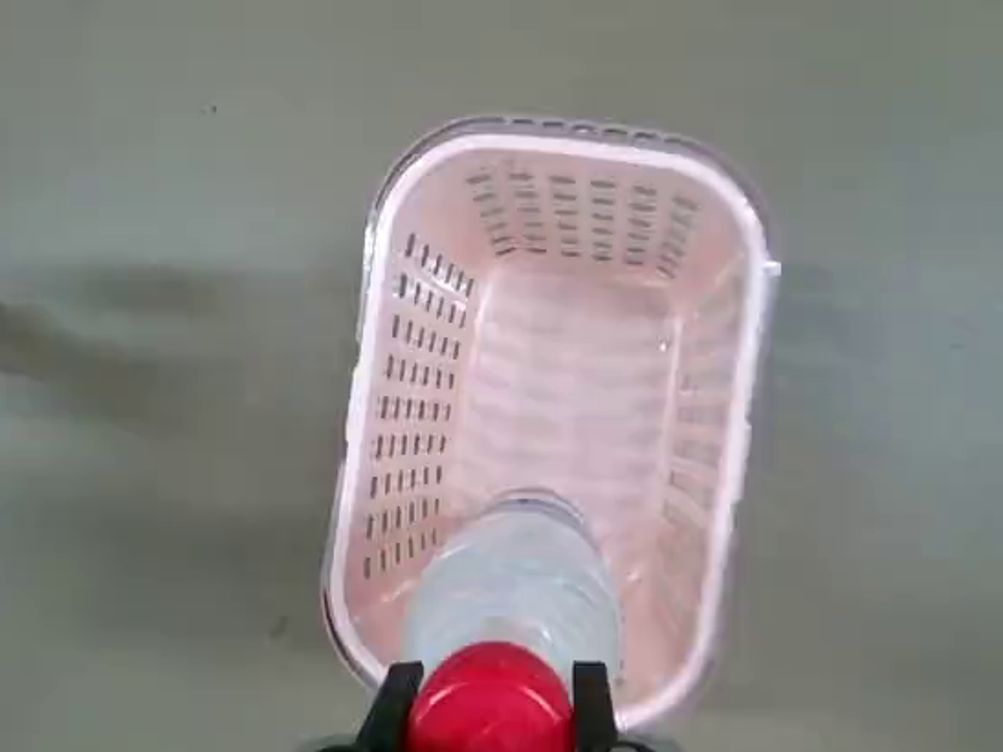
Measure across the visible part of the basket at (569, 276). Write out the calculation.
Physical size ≈ 19.3 cm
Edge pixels: (352, 386), (746, 446)
Size in pixels = √((746 − 352)² + (446 − 386)²) = 399 px
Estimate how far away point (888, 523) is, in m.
0.502
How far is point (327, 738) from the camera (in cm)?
54.2
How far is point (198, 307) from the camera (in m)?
0.543
